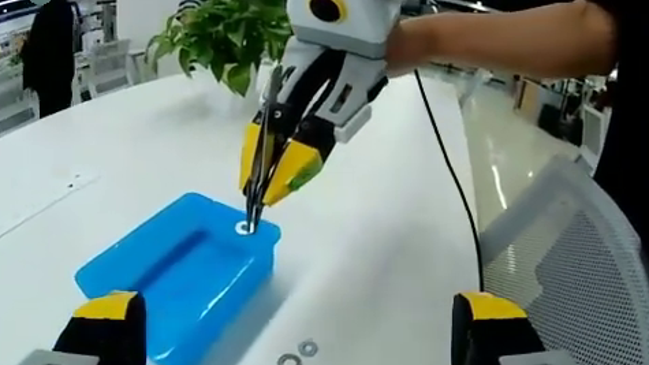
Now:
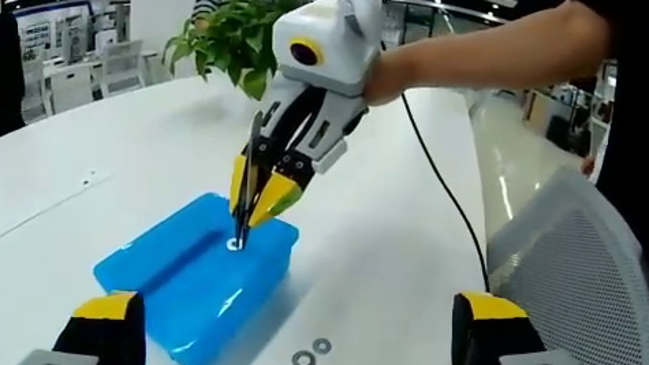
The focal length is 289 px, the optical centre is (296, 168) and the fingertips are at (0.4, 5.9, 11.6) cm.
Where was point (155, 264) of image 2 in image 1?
[139, 266]
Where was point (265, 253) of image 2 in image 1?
[251, 252]
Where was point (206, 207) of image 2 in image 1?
[189, 206]
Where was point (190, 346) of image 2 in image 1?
[170, 353]
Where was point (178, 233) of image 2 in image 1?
[161, 233]
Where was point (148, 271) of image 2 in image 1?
[132, 273]
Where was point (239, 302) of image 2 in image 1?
[223, 305]
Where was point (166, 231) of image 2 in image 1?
[149, 232]
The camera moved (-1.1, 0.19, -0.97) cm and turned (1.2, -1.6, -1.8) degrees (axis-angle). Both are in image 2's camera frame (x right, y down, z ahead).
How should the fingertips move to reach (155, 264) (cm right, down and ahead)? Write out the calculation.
Match in image 1: (139, 266)
Lens distortion: too large to triangulate
Depth: about 25.8 cm
Right of the camera: about -14.5 cm
Down from the camera: about 9.9 cm
Offset = (right, down, depth) - fingertips = (-14.5, 9.9, 25.8) - (0.4, 5.9, 11.6) = (-14.9, 4.0, 14.2) cm
Would the fingertips close on that exact spot? no
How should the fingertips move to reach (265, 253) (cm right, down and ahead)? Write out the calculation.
Match in image 1: (251, 252)
Lens distortion: small
Corrected for the turn = (251, 252) rotated by (-1.2, 1.6, 1.8) degrees = (256, 257)
Disparity in x = 256 - 265 = -9 px, too small to triangulate
Depth: about 30.3 cm
Right of the camera: about -3.4 cm
Down from the camera: about 9.3 cm
Offset = (right, down, depth) - fingertips = (-3.4, 9.3, 30.3) - (0.4, 5.9, 11.6) = (-3.8, 3.4, 18.7) cm
Would the fingertips close on that exact spot? no
